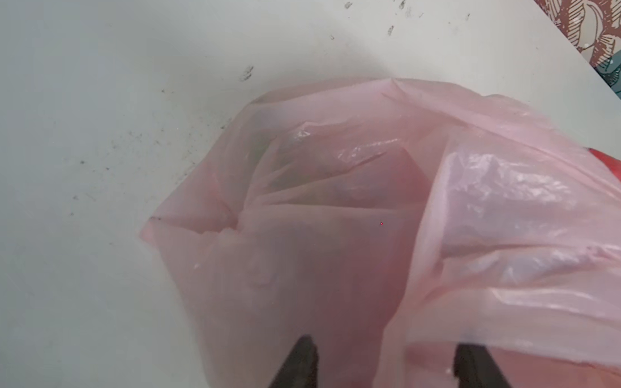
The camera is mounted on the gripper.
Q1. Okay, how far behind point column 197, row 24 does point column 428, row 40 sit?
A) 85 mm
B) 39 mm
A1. A) 85 mm

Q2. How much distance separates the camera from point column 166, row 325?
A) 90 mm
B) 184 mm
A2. B) 184 mm

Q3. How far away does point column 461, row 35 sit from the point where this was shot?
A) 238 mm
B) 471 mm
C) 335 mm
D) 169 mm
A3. C) 335 mm

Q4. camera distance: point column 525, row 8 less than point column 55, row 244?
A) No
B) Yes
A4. A) No

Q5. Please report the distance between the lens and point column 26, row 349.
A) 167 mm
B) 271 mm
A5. A) 167 mm

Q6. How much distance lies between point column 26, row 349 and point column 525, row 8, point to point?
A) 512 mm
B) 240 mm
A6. A) 512 mm

